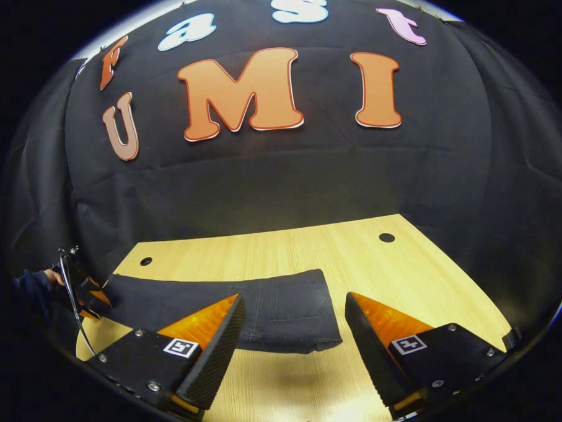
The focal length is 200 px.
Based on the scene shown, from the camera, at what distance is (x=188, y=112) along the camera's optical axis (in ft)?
1.661

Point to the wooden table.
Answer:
[326,252]

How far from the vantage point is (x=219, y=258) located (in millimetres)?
589

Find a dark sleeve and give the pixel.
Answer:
[35, 283]

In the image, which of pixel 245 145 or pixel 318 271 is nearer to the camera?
pixel 318 271

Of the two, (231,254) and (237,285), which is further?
(231,254)

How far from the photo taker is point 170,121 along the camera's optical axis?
0.523 m

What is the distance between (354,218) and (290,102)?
495mm

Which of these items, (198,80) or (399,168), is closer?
(198,80)

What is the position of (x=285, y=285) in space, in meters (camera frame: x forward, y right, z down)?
(0.410, 0.010, 0.185)

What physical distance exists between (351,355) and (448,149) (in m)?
0.807

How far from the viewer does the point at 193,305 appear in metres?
0.382

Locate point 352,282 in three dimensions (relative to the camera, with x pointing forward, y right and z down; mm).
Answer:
(420, 168, 190)

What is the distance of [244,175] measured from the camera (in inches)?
24.34

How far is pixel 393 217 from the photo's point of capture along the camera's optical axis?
0.675 metres

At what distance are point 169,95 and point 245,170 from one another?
413mm

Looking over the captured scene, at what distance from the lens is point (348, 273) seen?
449 mm

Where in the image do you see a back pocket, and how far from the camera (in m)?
(298, 299), 0.373 m

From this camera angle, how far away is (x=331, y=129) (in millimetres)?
533

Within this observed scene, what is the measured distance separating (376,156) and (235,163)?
45.4 centimetres
